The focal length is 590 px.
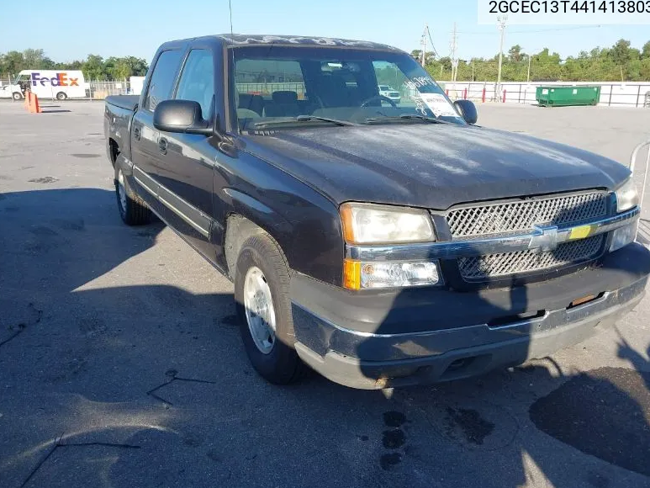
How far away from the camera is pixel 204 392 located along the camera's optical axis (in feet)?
10.9

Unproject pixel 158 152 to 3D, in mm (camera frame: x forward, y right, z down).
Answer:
(4854, -1383, -757)

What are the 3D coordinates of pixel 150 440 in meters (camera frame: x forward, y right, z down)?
(2.87, -0.86, 0.97)

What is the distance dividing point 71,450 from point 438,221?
2.03 m

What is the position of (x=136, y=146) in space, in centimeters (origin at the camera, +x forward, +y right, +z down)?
(559, -180, -93)

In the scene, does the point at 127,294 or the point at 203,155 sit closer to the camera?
the point at 203,155

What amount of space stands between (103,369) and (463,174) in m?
2.41

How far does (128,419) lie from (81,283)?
234cm

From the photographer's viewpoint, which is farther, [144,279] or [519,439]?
[144,279]

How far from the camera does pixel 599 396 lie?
335cm

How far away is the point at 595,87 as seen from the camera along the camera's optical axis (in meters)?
43.2

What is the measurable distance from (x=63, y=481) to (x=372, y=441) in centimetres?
143

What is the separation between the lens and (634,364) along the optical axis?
3752mm

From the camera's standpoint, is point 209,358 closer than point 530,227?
No

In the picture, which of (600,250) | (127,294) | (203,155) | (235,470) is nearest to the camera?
(235,470)

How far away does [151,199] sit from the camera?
5350mm

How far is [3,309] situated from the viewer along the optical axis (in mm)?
4441

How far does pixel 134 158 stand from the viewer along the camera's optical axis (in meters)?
5.73

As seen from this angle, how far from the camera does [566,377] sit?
3574 millimetres

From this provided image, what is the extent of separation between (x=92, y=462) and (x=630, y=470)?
2.49 m

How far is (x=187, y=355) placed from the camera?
148 inches

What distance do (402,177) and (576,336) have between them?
1230 millimetres

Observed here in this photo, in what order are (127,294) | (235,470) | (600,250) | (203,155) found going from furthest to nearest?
(127,294) → (203,155) → (600,250) → (235,470)
